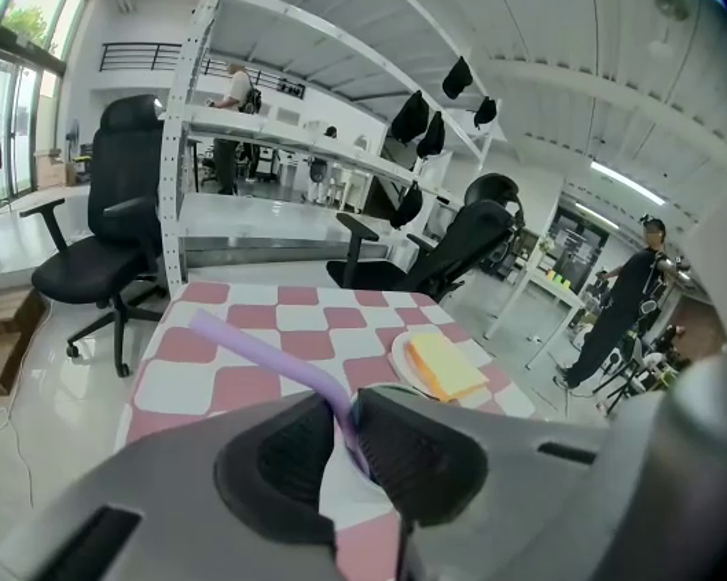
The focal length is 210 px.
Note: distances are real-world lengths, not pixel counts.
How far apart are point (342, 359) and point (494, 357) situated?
1840 mm

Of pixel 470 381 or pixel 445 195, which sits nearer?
pixel 470 381

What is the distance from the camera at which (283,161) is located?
428.1 cm

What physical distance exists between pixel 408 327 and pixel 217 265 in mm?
1323

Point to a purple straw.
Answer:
(268,360)

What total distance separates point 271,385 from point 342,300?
0.821ft

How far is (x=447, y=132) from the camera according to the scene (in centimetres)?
113.6

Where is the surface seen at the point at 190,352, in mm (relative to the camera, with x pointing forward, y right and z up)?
(217, -231, -85)

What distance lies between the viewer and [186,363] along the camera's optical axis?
20.2 cm

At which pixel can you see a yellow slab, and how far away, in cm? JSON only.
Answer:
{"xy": [443, 360], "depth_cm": 33.0}

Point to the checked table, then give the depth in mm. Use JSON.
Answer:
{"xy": [297, 341], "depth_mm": 312}

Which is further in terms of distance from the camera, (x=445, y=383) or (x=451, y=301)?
(x=451, y=301)

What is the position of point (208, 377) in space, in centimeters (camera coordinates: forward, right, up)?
(20.3, -18.9, -10.9)

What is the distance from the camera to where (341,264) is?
112.7 centimetres

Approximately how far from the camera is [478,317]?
2206 mm

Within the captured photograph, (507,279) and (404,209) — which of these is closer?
(404,209)

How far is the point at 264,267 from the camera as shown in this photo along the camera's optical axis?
4.540 feet

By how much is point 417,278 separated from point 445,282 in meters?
0.212

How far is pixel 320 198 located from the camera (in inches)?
141.06

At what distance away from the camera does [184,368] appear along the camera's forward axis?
0.195 metres
